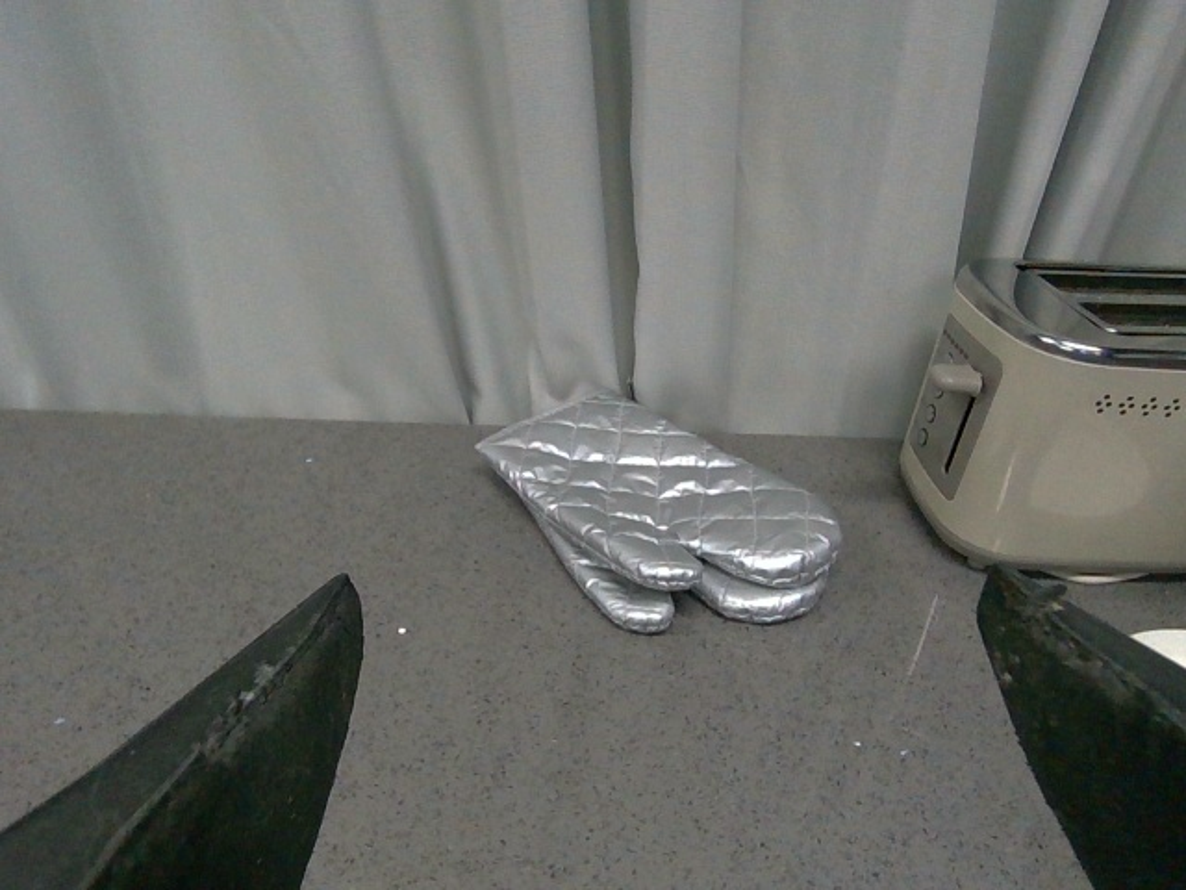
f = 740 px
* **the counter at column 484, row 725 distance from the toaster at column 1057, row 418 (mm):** 392
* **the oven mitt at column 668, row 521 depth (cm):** 52.9
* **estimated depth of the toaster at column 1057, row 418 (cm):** 45.5
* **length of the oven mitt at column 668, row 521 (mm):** 284
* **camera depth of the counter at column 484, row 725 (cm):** 41.6
